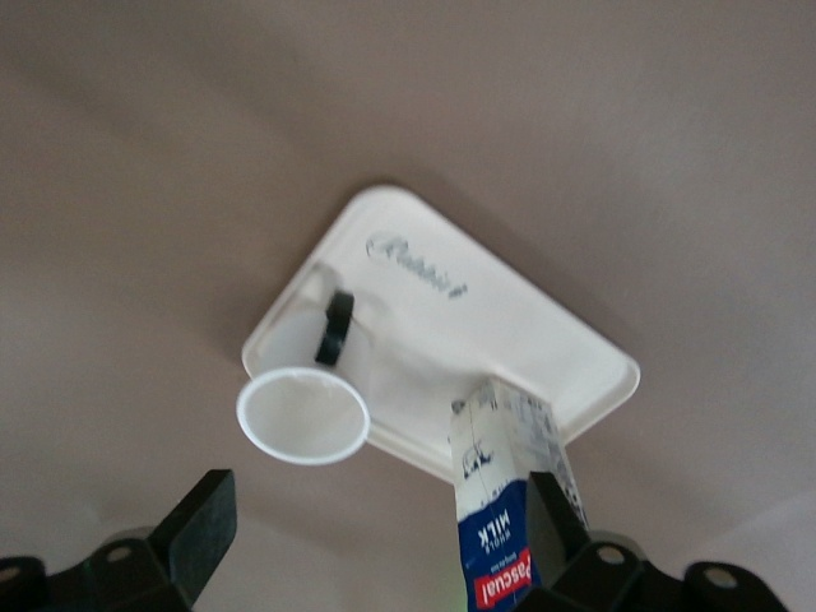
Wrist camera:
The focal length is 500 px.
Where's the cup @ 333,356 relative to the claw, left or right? Left, judging by the image.
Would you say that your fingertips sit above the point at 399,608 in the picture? Yes.
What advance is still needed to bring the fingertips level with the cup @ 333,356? The cup @ 333,356 is 0.179 m ahead.
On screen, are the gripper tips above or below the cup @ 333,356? The gripper tips appear below the cup @ 333,356 in the image.
